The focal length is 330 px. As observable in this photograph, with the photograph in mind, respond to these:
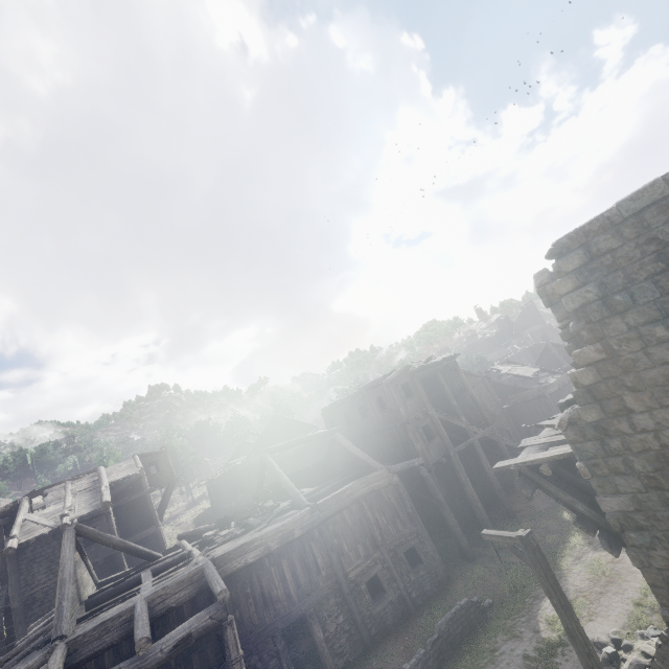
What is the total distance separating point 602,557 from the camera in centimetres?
1392

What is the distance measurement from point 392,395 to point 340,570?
9472mm

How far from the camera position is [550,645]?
1067 cm

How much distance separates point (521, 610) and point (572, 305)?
12.1 metres

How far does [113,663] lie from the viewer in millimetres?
10648

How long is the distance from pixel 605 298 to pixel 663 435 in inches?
120

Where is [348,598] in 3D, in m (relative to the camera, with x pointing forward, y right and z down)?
(14.12, 0.60, 11.15)

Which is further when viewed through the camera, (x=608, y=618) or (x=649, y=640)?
(x=608, y=618)

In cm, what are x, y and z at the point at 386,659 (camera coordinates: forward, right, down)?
(1266, 196, 1229)

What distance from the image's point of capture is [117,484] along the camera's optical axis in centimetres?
3231

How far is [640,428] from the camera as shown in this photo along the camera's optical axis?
7219 mm

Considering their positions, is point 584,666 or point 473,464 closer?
point 584,666

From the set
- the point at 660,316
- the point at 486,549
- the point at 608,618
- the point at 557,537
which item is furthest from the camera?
the point at 486,549

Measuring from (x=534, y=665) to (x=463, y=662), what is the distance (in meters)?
2.27

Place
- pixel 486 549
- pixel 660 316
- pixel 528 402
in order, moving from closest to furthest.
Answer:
1. pixel 660 316
2. pixel 486 549
3. pixel 528 402

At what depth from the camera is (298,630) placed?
1644cm

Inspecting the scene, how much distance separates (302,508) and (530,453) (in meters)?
10.3

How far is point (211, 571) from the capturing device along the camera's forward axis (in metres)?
12.0

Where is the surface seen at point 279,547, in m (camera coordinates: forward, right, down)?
(13.98, -2.29, 8.89)

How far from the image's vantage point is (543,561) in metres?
7.93

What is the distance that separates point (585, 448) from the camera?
26.4 feet

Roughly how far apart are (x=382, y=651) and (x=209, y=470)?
6499 cm
